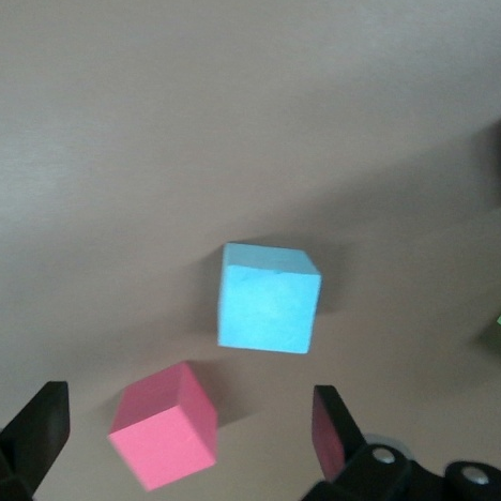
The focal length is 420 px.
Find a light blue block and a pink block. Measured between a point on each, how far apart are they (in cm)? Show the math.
Light blue block: at (270, 284), depth ≈ 26.7 cm
Pink block: at (163, 434), depth ≈ 30.5 cm
Gap across the image ≈ 13.6 cm
Depth gap = 30.5 - 26.7 = 3.8 cm
Straight-line distance = √(gap across the image² + depth gap²) = √(13.6² + 3.8²) = 14.1 cm
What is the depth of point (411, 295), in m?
0.333
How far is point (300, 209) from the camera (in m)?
0.315
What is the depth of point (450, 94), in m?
0.290
